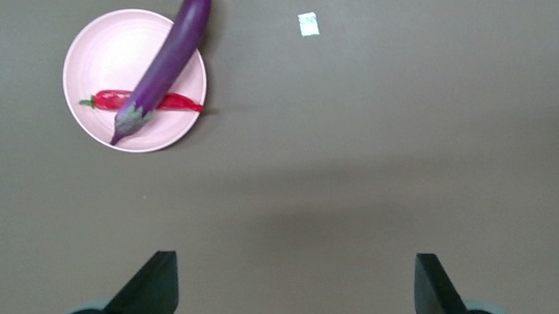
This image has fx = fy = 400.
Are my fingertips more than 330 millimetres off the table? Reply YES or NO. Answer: YES
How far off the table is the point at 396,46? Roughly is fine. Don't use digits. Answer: zero millimetres
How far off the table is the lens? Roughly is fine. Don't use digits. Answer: five hundred seventy-eight millimetres
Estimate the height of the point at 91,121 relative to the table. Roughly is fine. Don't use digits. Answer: eighteen millimetres
